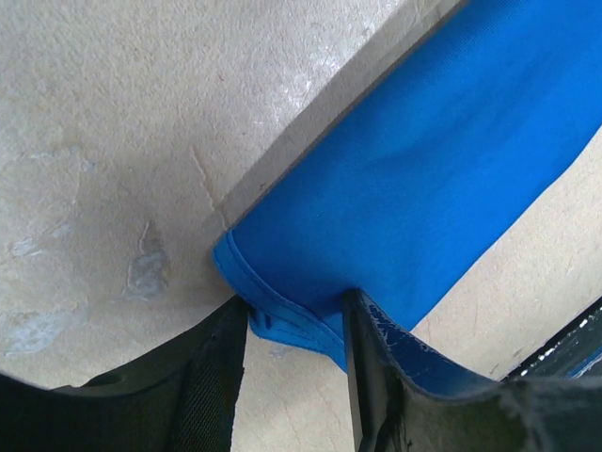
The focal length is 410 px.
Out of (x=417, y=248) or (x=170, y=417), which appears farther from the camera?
(x=417, y=248)

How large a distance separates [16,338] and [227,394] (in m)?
0.069

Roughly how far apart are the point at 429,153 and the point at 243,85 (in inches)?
2.58

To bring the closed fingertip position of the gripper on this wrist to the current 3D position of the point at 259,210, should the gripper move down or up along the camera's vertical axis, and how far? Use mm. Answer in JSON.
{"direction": "up", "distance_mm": 31}

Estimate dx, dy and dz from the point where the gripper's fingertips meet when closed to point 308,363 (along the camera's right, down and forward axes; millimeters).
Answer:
(3, 37, 38)

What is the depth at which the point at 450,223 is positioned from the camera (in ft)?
0.520

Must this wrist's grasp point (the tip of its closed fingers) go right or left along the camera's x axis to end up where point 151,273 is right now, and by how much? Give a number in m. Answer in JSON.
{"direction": "left", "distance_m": 0.048}

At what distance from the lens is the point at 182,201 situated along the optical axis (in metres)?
0.124

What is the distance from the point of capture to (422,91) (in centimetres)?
12.4

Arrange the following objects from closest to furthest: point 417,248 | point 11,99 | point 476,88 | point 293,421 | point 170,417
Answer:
point 170,417 → point 11,99 → point 476,88 → point 417,248 → point 293,421

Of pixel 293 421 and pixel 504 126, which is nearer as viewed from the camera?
pixel 504 126

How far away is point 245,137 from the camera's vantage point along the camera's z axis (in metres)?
0.121

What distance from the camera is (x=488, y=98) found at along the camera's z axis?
0.135m

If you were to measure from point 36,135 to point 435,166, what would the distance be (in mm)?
118

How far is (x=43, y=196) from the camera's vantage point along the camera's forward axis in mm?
108

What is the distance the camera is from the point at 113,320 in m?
0.135

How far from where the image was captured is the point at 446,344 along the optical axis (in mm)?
226

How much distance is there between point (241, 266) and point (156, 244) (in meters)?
0.027

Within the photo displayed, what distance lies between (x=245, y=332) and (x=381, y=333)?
0.165ft

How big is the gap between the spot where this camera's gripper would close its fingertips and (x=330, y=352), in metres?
0.036

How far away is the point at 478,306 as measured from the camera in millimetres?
220

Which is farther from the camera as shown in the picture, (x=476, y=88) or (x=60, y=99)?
(x=476, y=88)

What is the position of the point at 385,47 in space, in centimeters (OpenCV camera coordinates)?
(2.6, -5.5, 12.3)

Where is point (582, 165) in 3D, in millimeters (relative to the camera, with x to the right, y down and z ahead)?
(141, -30, 193)

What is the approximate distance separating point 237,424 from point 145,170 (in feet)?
0.429

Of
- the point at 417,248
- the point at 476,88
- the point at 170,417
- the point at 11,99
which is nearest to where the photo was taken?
the point at 170,417

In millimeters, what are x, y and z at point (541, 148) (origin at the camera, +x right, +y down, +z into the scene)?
(98, -32, 159)
